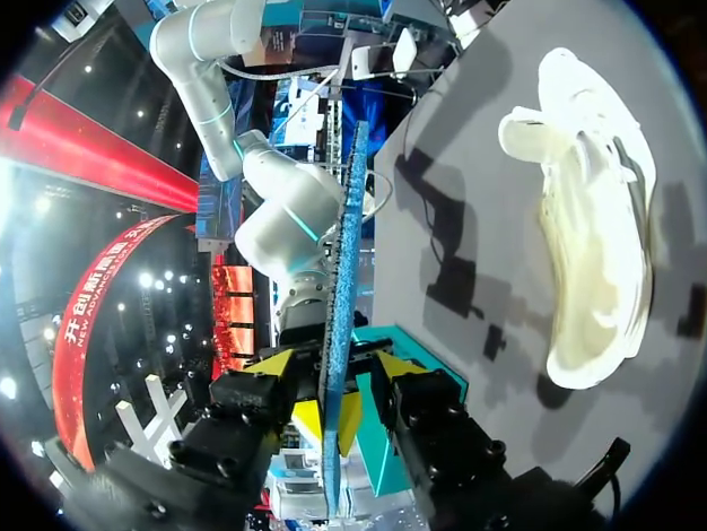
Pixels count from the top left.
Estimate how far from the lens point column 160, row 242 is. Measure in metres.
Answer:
3.990
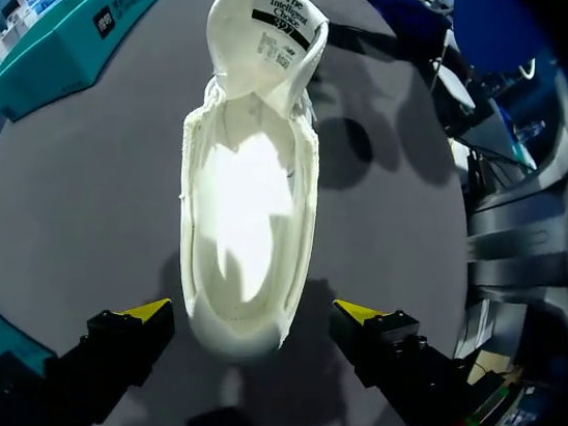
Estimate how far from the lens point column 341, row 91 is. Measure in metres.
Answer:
0.266
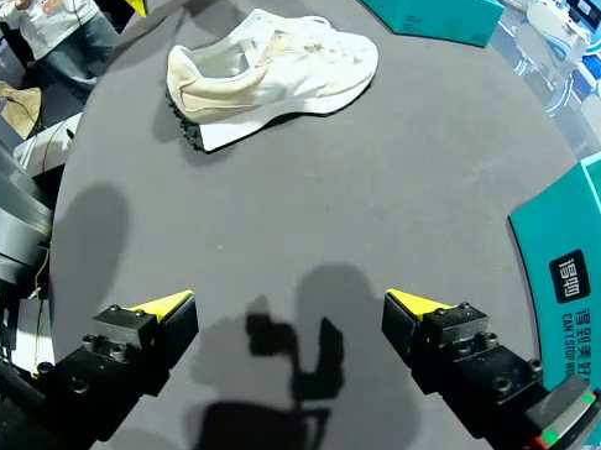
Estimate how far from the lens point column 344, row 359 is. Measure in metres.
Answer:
0.218
